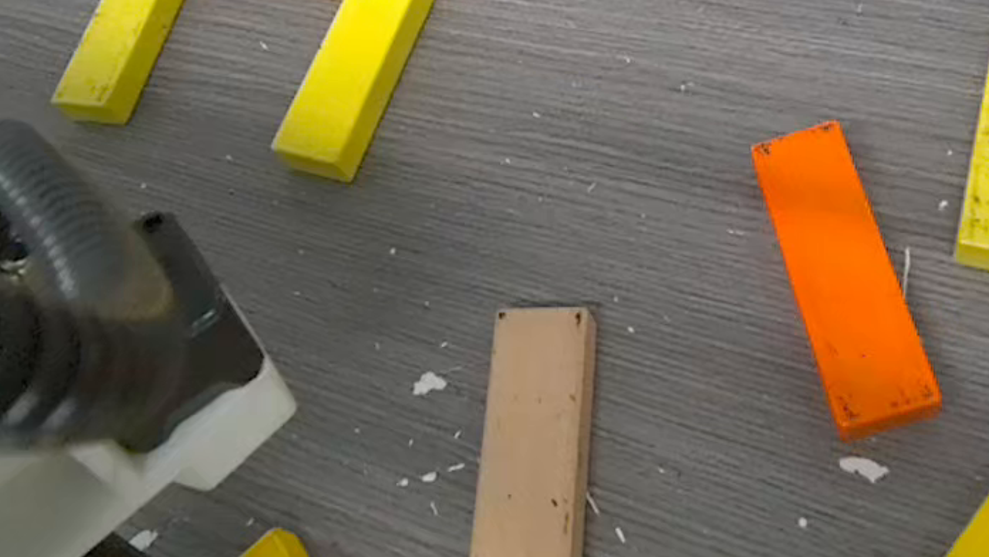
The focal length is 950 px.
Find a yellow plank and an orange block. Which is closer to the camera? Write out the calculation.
Yellow plank: at (338, 107), depth ~ 34.8 cm
Orange block: at (878, 380), depth ~ 25.8 cm
Comparison: 25.8 < 34.8
Closer to the camera: orange block
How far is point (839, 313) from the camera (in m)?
0.269
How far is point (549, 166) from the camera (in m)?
0.330
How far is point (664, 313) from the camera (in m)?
0.297
